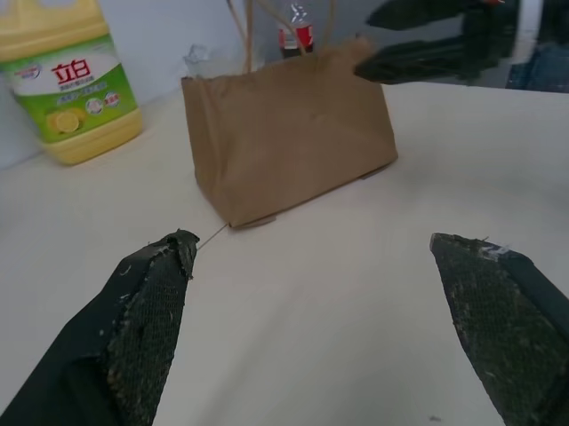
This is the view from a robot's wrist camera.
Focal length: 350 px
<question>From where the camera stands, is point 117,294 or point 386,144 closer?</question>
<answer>point 117,294</answer>
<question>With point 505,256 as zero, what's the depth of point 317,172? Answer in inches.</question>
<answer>11.5 in</answer>
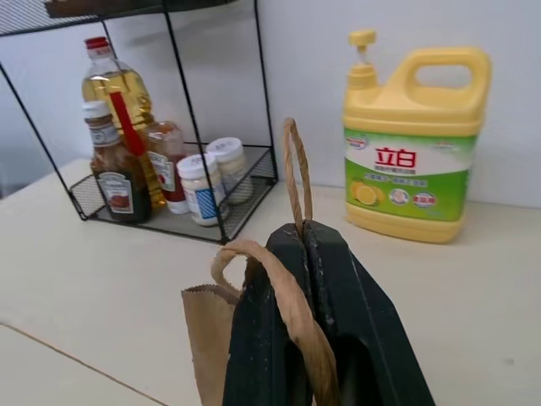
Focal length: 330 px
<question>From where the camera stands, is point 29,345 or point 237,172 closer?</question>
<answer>point 29,345</answer>
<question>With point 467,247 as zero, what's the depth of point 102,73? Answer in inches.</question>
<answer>3.2 in</answer>
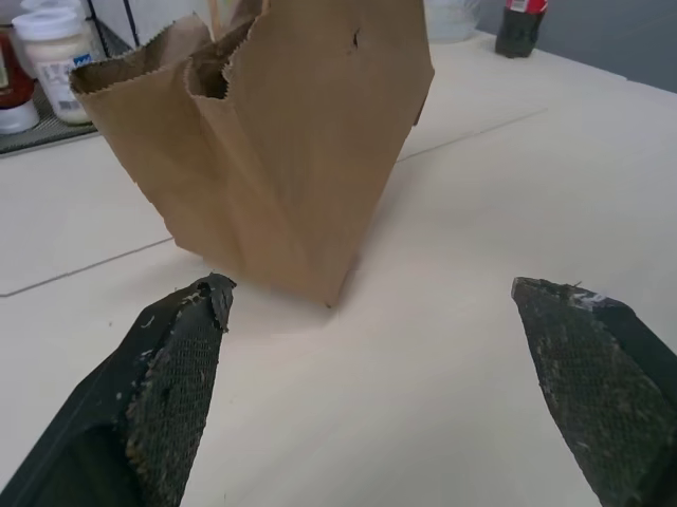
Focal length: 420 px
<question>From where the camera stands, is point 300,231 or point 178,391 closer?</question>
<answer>point 178,391</answer>
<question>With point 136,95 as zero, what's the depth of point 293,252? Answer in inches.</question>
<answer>2.1 in</answer>
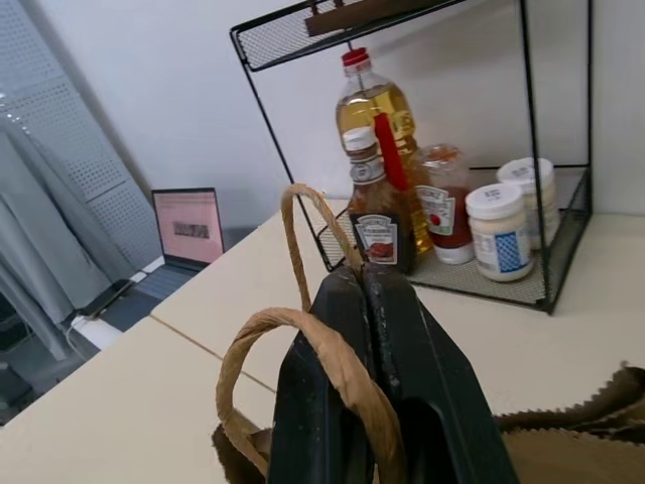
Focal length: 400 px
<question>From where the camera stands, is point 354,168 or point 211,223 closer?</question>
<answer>point 354,168</answer>
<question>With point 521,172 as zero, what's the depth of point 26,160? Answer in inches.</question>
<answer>33.7 in</answer>
